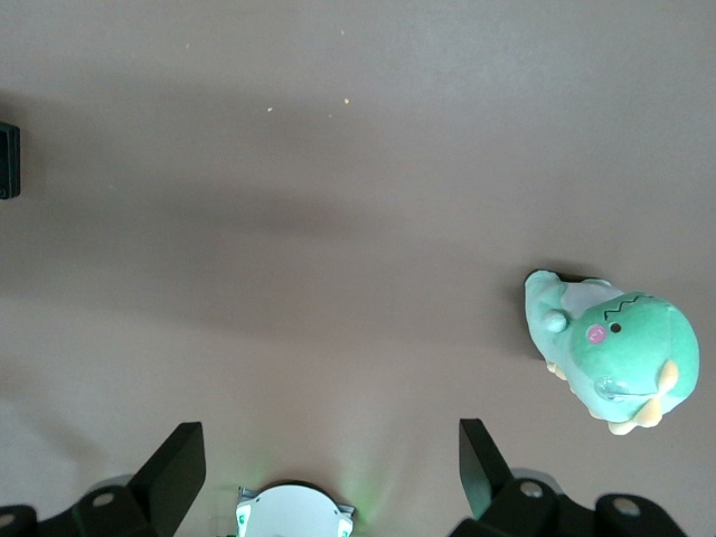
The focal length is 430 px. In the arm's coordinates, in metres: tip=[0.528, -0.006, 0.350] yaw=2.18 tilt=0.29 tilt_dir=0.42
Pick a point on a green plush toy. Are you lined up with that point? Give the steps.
Green plush toy: at (622, 347)
Spot straight below the gripper: (364, 200)
Gap right in the picture ~ 0.226 m
Gap up in the picture ~ -0.088 m
Picture right, in the arm's axes = (cos(yaw), sin(yaw)) = (cos(2.18), sin(2.18)) = (-0.572, 0.820)
Picture up, in the arm's axes = (-sin(yaw), cos(yaw)) = (-0.820, -0.572)
Move = gap right * picture right + gap up * picture up = 0.226 * (-0.572, 0.820) + (-0.088) * (-0.820, -0.572) = (-0.057, 0.236) m
Goal = tip + move = (0.528, -0.006) + (-0.057, 0.236) = (0.471, 0.230) m
Distance to move = sqrt((-0.057)**2 + 0.236**2) = 0.243 m
Lined up (within 0.02 m)? 0.243 >= 0.02, so no
